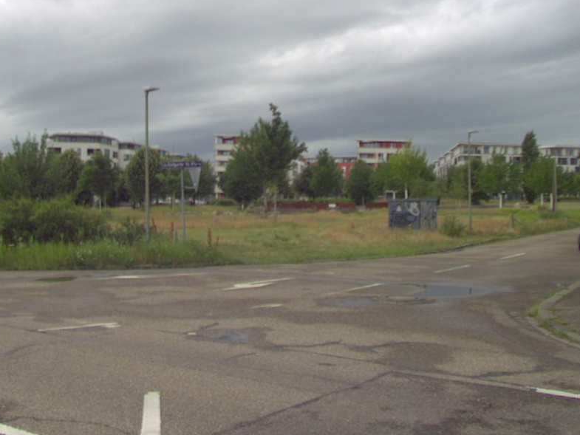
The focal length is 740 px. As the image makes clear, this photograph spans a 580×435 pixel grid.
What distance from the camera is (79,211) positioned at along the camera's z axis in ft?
73.3

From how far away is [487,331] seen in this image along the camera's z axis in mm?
9880

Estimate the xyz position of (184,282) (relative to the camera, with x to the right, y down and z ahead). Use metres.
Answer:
(-2.32, 1.38, 15.93)

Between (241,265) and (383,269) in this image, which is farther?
(241,265)

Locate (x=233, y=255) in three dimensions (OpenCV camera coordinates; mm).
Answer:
(-1845, 1194, 23803)

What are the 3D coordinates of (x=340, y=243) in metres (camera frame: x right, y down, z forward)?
(1.95, 1.01, 31.01)

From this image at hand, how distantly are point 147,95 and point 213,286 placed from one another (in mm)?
9333

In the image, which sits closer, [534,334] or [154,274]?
[534,334]

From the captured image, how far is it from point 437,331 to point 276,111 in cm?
3284

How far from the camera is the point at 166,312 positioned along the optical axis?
1108 cm

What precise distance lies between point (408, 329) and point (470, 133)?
31.4 meters

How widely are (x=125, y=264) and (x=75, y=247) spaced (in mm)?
1762

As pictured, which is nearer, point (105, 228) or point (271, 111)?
point (105, 228)

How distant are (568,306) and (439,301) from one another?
2121 mm

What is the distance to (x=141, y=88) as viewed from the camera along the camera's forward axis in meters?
22.2

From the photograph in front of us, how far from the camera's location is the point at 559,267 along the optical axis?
67.1ft

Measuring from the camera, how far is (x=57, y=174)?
2508cm

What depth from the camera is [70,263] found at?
20258mm

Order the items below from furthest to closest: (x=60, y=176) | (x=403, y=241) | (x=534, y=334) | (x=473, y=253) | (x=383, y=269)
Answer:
(x=403, y=241)
(x=473, y=253)
(x=60, y=176)
(x=383, y=269)
(x=534, y=334)

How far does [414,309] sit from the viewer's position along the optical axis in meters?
11.8

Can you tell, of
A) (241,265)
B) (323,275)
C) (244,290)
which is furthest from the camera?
(241,265)

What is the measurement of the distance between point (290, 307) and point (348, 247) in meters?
17.6

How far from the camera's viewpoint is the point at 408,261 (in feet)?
76.1
